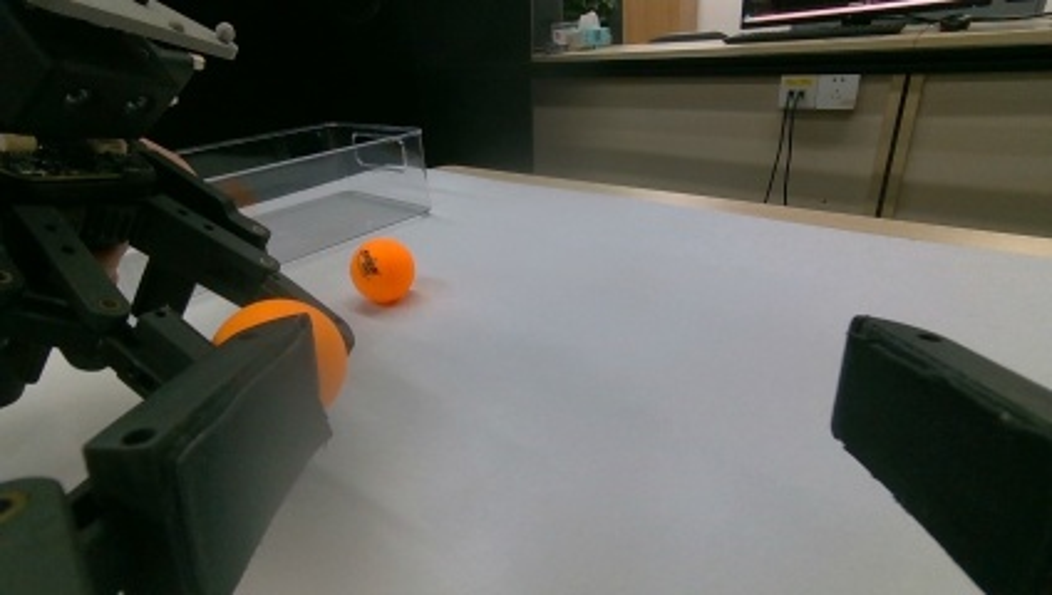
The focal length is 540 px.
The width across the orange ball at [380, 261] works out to 1.5 inches.
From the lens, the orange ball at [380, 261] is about 12.7 inches away.
